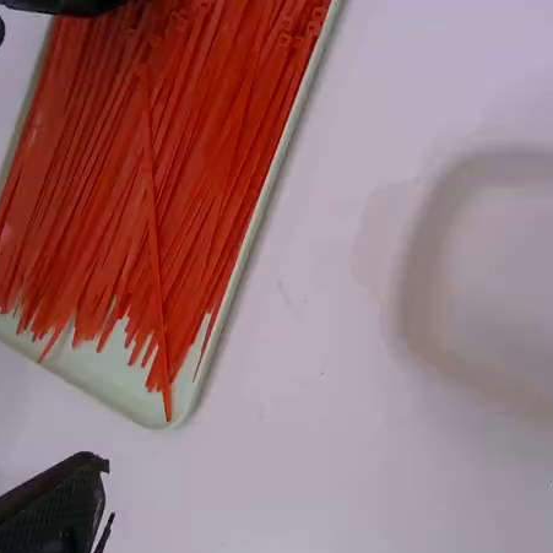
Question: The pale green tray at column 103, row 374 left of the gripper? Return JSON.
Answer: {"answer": true}

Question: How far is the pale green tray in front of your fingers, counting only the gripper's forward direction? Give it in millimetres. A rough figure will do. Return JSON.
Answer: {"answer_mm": 237}

